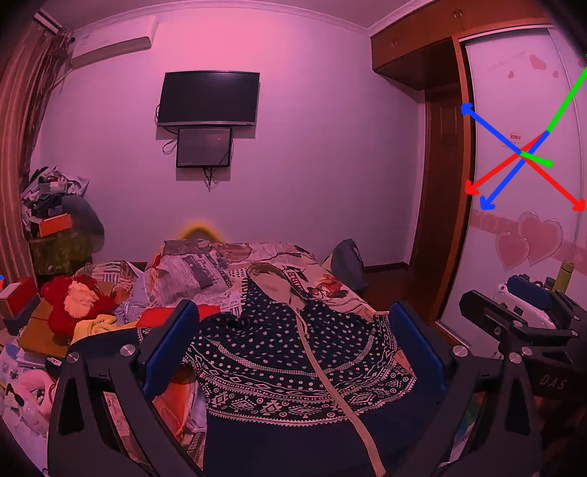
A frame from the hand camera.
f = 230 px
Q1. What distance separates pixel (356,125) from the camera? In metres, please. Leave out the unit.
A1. 1.77

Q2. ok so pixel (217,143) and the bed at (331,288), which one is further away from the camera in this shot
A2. pixel (217,143)

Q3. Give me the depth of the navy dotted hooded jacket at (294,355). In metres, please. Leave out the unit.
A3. 0.47

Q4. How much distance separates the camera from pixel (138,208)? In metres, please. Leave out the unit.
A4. 1.45

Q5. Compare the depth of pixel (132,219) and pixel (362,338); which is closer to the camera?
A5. pixel (362,338)

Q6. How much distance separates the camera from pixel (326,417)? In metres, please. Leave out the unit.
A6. 0.26

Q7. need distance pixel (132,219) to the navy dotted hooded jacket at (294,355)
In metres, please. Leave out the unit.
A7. 1.64

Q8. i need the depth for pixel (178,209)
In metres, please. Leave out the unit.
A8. 1.55

